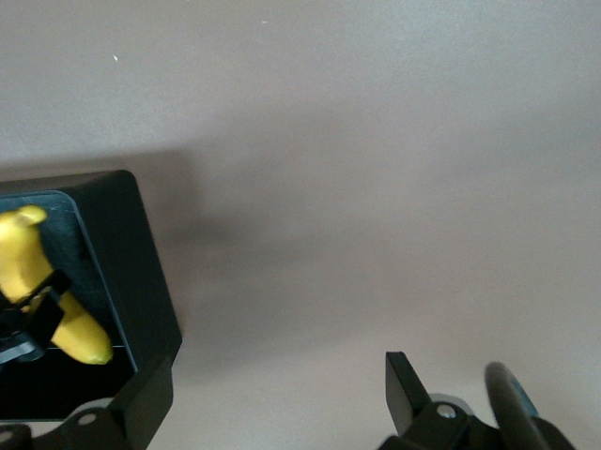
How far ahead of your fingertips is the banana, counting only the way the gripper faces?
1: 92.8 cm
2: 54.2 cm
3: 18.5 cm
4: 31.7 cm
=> 3: 18.5 cm
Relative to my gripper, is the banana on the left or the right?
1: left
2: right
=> 1: left
